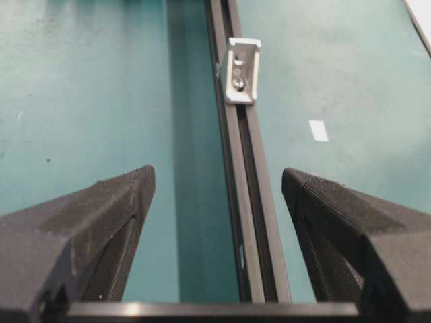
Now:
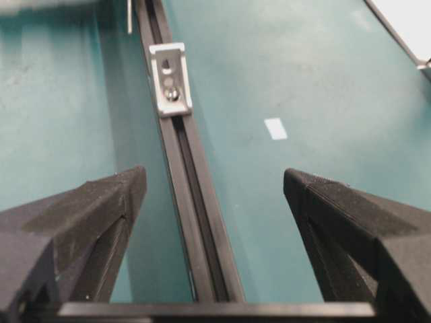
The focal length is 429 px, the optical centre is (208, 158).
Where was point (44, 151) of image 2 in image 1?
[109, 113]
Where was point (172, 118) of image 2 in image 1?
[237, 106]
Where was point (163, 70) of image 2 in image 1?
[235, 61]
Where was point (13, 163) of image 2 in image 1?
[80, 119]
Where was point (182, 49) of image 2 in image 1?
[258, 45]
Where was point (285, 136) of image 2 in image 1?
[326, 139]
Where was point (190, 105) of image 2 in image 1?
[254, 97]
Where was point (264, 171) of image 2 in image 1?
[304, 168]
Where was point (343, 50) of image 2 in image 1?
[387, 67]
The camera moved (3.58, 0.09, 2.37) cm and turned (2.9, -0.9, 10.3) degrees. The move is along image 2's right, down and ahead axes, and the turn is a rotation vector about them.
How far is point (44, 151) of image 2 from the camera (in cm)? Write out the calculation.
In image 1: (109, 113)
Lens distortion: small
With the camera's turn undone = (109, 113) rotated by (-2.9, 0.9, -10.3) degrees = (112, 153)
Parallax in x = 112 - 44 = 68 px
Pixels from centre = 112 - 208 = -96 px
Depth = (focal length * move right - pixels from centre * move ahead) / parallax = (429 * 3.58 - (-96) * 2.37) / 68 = (1535.82 - (-227.52)) / 68 = 1763.34 / 68 = 25.9 cm
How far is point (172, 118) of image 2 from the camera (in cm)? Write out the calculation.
In image 1: (237, 106)
Lens distortion: small
With the camera's turn undone = (237, 106) rotated by (-2.9, 0.9, -10.3) degrees = (236, 123)
Parallax in x = 236 - 172 = 64 px
Pixels from centre = 236 - 208 = 28 px
Depth = (focal length * move right - pixels from centre * move ahead) / parallax = (429 * 3.58 - 28 * 2.37) / 64 = (1535.82 - 66.36) / 64 = 1469.46 / 64 = 23.0 cm
